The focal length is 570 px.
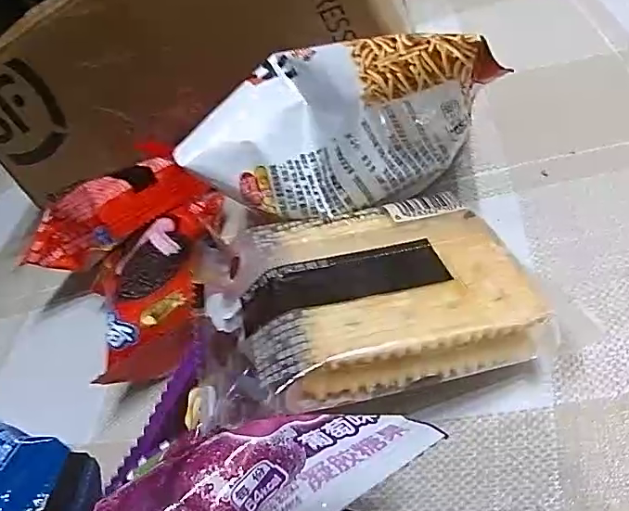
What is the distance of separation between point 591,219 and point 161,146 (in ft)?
0.51

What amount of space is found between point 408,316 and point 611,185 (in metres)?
0.10

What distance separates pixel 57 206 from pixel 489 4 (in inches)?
9.42

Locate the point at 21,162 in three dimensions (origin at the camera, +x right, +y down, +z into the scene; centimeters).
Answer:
(-13.4, -4.7, 24.0)

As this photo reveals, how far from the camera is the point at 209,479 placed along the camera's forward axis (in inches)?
3.55

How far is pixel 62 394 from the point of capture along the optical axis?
20.1 centimetres

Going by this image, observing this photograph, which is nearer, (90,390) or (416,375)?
(416,375)

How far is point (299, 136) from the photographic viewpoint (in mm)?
143

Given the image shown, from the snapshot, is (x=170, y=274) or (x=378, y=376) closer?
(x=378, y=376)

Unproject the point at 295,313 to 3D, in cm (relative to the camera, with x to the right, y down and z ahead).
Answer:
(-0.4, 1.2, 12.0)

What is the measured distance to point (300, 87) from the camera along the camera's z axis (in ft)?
0.47

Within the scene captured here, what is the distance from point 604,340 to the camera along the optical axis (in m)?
0.13

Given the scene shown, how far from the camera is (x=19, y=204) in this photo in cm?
36.4

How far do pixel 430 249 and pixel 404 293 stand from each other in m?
0.02

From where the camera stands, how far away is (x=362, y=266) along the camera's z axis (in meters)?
0.13

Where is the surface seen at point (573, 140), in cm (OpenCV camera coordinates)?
(9.4, -4.2, 18.6)

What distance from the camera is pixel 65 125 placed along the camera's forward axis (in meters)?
0.22

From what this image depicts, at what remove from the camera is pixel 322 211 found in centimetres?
14.9

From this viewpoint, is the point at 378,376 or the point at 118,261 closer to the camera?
the point at 378,376

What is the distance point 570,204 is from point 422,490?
3.91 inches

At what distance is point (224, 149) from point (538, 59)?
0.16 meters
